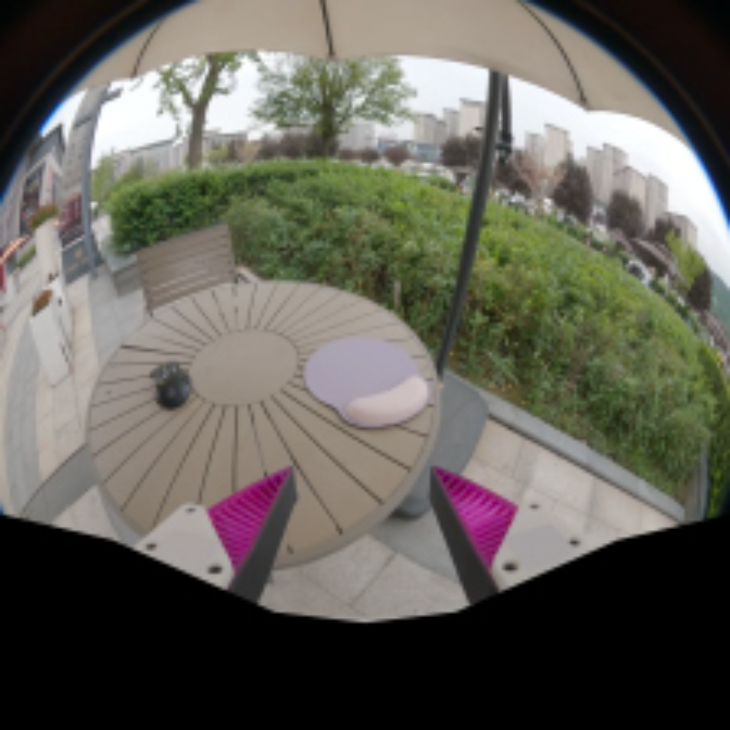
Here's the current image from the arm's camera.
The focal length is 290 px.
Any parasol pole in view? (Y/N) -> Y
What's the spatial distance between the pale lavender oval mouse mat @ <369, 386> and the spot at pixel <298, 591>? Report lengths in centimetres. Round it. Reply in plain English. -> Measured point to point, the pale lavender oval mouse mat @ <369, 386> and the spot at pixel <298, 591> are 86 cm apart.
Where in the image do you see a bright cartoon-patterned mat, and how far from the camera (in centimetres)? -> I can't see the bright cartoon-patterned mat here.
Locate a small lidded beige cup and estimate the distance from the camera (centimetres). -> I don't see any small lidded beige cup in this image.
